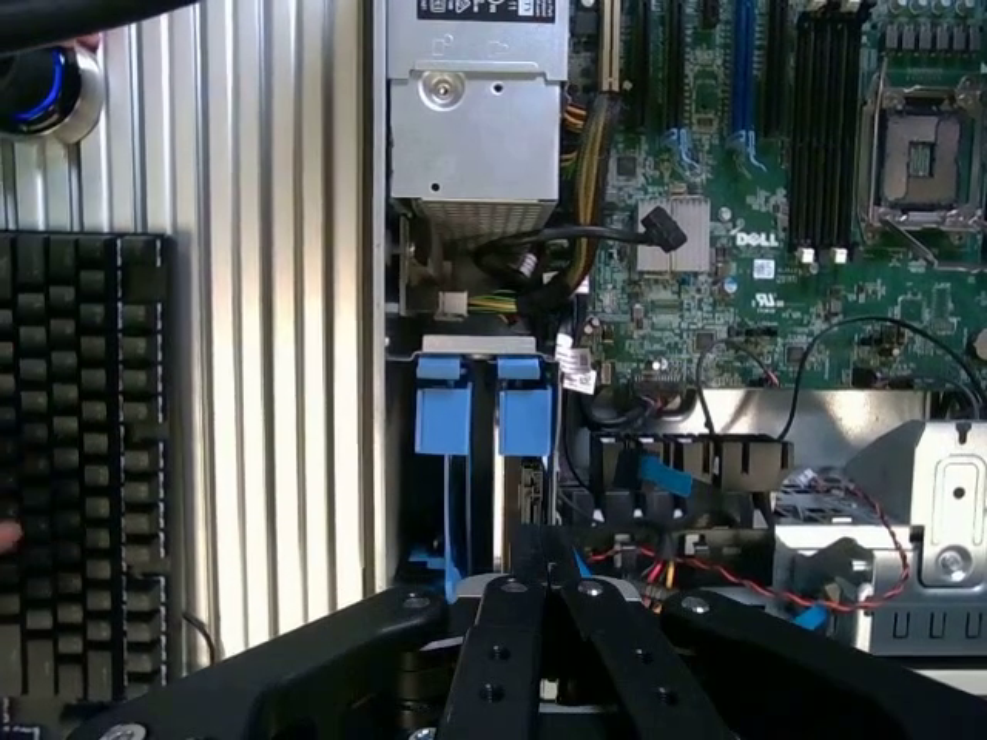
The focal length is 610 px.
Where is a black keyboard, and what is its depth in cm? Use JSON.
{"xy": [87, 461], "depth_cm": 36.7}
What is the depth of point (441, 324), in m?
0.298
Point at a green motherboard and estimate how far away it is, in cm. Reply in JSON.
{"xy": [742, 232], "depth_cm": 37.9}
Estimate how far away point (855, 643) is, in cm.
24.8
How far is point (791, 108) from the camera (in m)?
0.370
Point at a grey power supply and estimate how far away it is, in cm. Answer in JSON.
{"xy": [472, 133], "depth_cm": 22.5}
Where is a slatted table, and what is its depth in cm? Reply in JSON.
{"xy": [261, 386], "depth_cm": 40.0}
